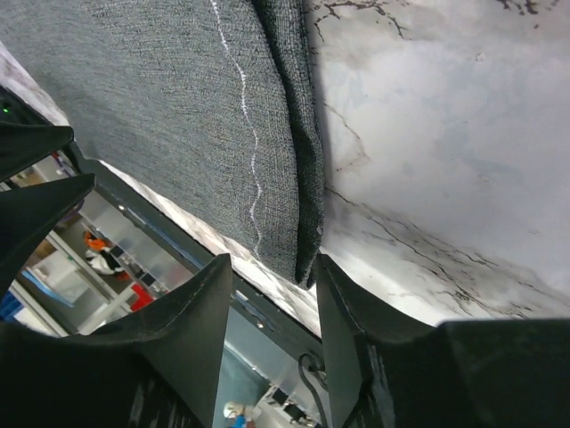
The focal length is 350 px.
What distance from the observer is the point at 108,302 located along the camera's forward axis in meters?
2.065

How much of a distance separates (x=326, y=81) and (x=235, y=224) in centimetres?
8.7

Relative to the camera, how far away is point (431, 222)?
12.0 cm

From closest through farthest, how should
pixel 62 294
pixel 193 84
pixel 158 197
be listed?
pixel 193 84 → pixel 158 197 → pixel 62 294

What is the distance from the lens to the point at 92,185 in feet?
0.873

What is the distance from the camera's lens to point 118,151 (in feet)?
0.793

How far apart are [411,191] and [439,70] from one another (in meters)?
0.043

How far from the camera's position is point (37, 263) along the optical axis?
206.3cm

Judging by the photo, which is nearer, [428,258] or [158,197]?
[428,258]

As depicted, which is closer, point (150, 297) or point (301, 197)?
point (301, 197)

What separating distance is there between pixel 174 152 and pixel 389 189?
0.403ft

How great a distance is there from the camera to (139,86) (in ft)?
0.572

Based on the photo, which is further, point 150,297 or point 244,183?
point 150,297

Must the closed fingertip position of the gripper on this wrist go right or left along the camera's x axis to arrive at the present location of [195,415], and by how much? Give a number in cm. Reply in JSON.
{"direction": "left", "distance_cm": 1.8}

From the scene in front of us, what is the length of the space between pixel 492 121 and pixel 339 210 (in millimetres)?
76

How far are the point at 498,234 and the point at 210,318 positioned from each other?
9.1 centimetres

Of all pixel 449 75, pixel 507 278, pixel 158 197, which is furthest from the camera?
pixel 158 197

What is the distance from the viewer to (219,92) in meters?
0.133

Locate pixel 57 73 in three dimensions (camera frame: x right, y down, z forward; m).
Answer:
(-0.155, -0.096, 0.232)

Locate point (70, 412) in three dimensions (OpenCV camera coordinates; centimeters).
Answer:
(-2.9, 2.6, 4.6)

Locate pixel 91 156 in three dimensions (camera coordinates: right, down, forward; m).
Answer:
(-0.159, -0.048, 0.281)

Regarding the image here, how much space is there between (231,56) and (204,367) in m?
0.098

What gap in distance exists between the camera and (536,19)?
2.56 inches

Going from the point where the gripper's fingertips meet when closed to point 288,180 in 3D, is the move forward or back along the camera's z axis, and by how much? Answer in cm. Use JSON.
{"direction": "back", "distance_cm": 2.0}

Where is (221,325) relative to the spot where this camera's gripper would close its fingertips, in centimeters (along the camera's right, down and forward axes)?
(-1.8, 2.0, -2.4)

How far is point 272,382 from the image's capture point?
0.794 m

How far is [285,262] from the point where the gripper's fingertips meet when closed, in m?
0.006
